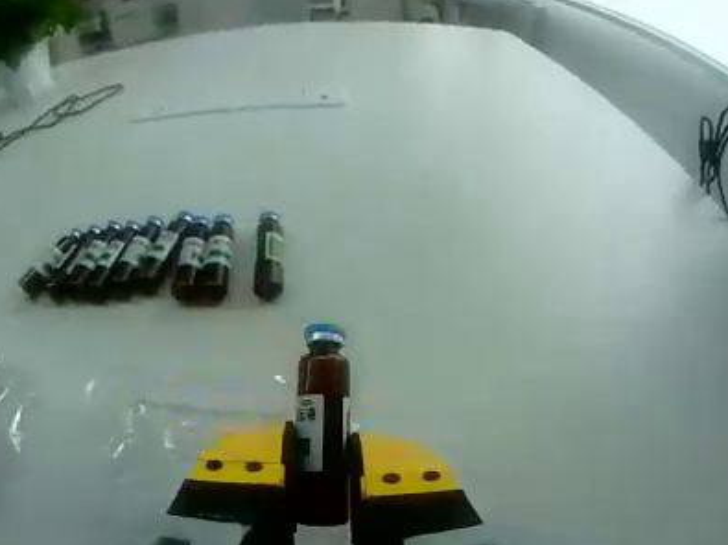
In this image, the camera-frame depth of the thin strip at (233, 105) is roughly 17.2 in.
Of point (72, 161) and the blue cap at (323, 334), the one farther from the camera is point (72, 161).
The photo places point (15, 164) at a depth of 14.1 in.
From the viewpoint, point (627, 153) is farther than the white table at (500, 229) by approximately 4.3 in.
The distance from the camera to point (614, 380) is 7.4 in.
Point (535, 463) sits 6.3 in from the camera.
